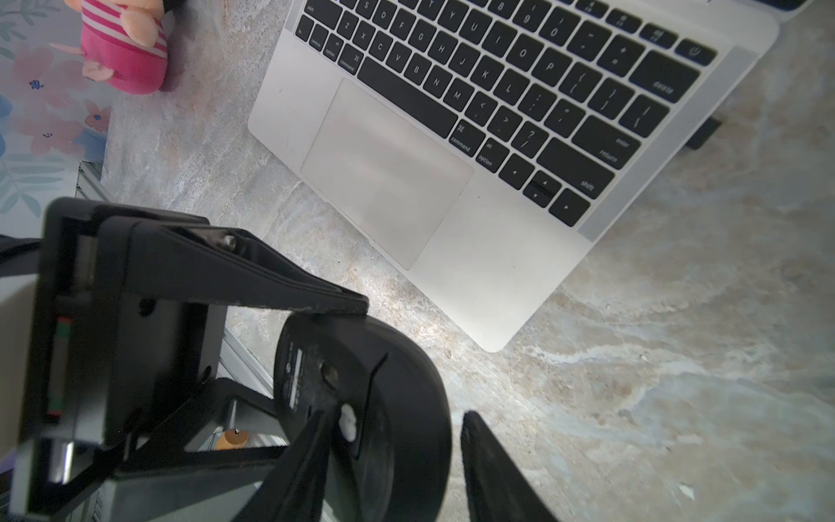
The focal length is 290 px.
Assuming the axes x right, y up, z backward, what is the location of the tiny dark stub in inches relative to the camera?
(6.6, 2.6, -6.3)
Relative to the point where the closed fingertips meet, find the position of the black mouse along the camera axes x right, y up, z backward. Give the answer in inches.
(0.0, 0.7, 0.5)
